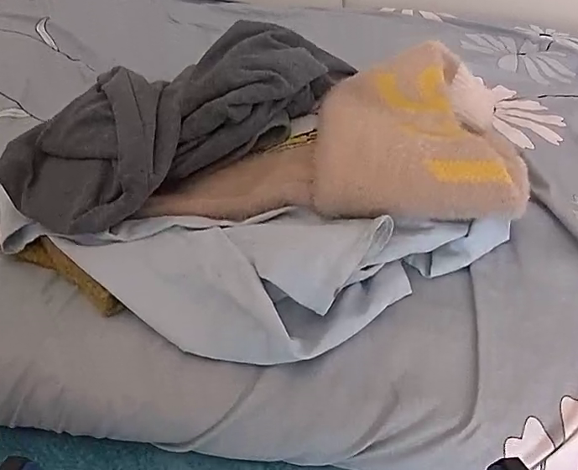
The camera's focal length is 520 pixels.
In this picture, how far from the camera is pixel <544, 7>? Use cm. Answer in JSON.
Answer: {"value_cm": 121.8}
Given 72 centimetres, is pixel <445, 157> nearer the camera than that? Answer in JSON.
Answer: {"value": true}
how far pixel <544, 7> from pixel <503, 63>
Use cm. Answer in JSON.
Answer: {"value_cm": 68.9}
